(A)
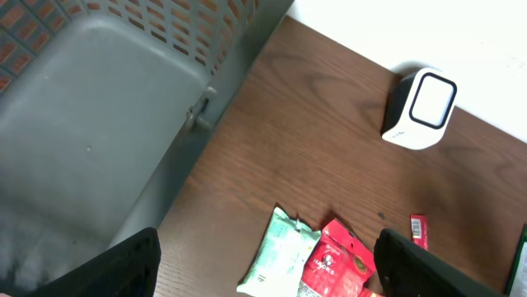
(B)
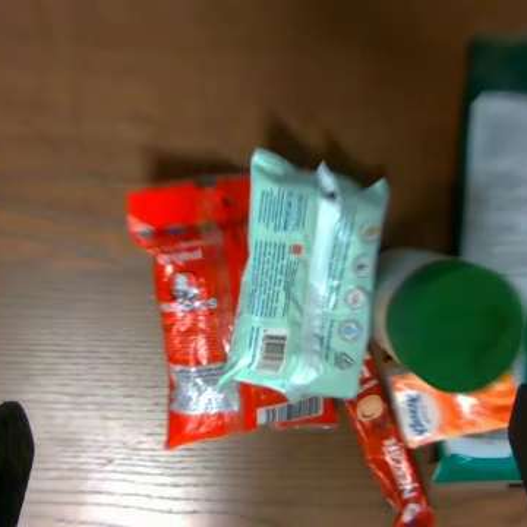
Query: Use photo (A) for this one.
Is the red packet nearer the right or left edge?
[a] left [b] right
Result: [b] right
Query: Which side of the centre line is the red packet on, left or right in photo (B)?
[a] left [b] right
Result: [b] right
